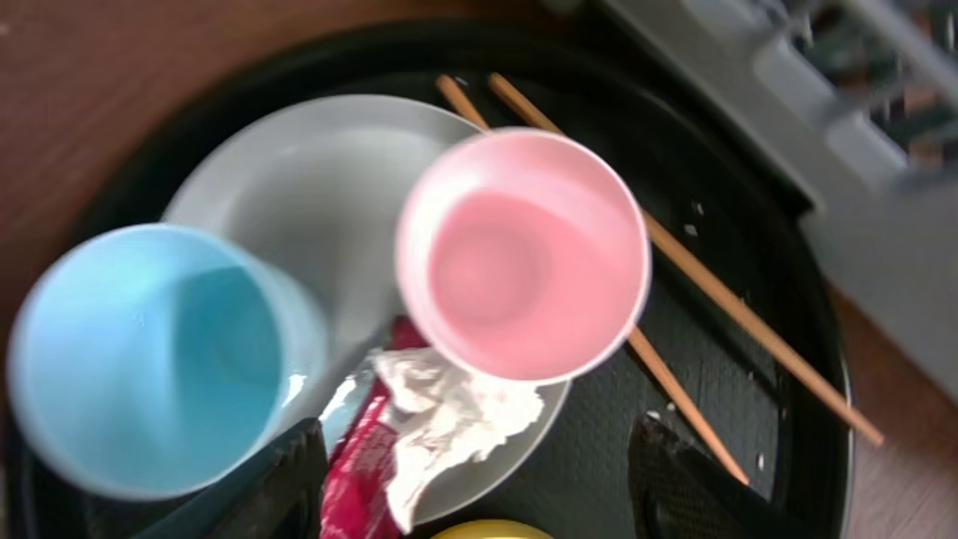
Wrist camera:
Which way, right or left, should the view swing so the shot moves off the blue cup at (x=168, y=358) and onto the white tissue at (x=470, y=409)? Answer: right
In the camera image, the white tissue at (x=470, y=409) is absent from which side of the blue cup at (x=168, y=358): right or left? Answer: left
